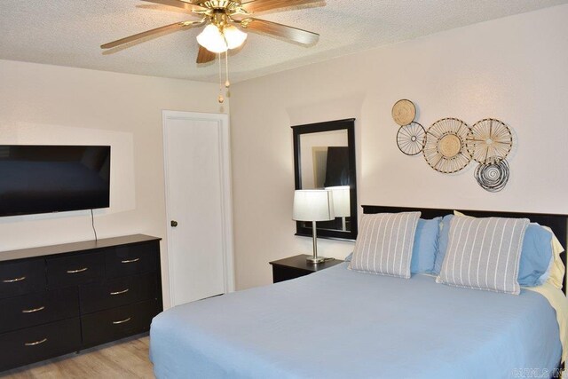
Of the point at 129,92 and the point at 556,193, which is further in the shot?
the point at 129,92

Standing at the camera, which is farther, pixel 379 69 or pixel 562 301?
pixel 379 69

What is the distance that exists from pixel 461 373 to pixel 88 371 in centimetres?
286

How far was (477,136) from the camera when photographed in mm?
3264

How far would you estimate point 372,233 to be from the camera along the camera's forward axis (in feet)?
11.0

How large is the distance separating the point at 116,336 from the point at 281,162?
2.24 metres

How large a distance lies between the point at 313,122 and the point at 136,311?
94.2 inches

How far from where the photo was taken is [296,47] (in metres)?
3.72

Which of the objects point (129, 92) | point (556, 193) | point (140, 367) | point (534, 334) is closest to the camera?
point (534, 334)

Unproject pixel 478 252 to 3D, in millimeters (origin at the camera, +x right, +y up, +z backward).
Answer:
(1188, -384, -2785)

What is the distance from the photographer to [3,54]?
11.9 feet

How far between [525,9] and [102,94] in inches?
140

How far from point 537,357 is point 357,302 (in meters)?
0.95

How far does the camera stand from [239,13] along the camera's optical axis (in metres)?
2.46

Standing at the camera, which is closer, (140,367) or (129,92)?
(140,367)

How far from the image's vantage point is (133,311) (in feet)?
13.5

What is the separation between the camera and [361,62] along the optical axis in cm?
393

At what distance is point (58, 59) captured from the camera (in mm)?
3811

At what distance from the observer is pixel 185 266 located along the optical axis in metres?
4.98

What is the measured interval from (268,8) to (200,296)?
3.65 meters

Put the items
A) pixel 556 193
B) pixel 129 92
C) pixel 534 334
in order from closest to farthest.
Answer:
pixel 534 334
pixel 556 193
pixel 129 92

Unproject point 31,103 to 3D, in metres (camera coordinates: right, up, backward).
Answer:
(-2.17, 0.74, -3.92)

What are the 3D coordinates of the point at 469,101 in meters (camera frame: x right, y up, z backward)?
(1.34, 0.63, -3.30)
